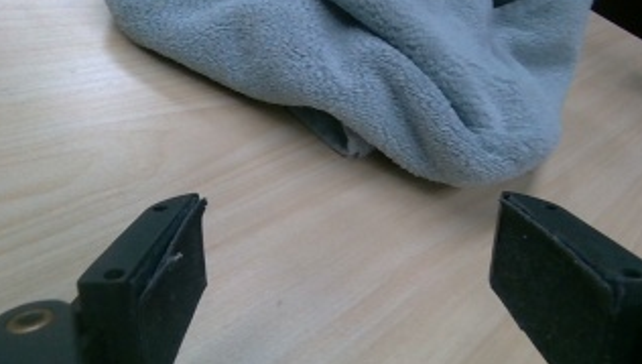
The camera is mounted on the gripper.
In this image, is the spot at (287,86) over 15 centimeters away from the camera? Yes.
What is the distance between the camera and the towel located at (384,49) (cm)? 21.0 centimeters.
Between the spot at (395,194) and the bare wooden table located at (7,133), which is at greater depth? The spot at (395,194).
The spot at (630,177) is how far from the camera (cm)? 30.5 centimeters.
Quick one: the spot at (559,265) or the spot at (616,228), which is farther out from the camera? The spot at (616,228).
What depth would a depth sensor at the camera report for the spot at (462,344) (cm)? 17.4 centimeters.
